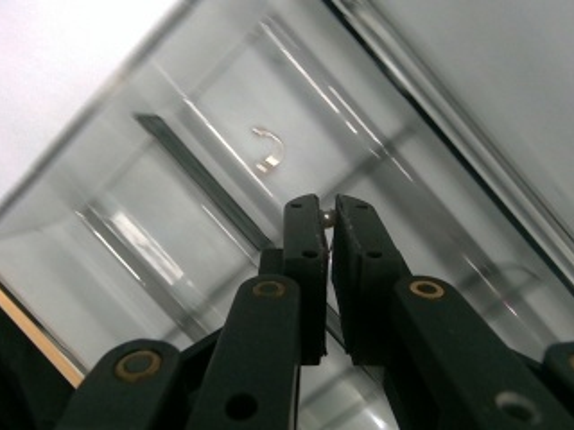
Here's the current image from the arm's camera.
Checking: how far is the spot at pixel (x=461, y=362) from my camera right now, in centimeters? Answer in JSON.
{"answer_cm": 5.3}
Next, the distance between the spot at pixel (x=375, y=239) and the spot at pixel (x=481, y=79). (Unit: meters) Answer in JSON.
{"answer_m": 0.084}
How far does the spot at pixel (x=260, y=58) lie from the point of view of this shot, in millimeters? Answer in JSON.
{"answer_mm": 137}
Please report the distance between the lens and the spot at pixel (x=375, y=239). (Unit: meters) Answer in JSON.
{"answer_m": 0.081}
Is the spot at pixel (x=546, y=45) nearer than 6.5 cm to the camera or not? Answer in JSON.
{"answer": false}
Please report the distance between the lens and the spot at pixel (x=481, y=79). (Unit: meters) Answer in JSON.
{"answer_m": 0.129}
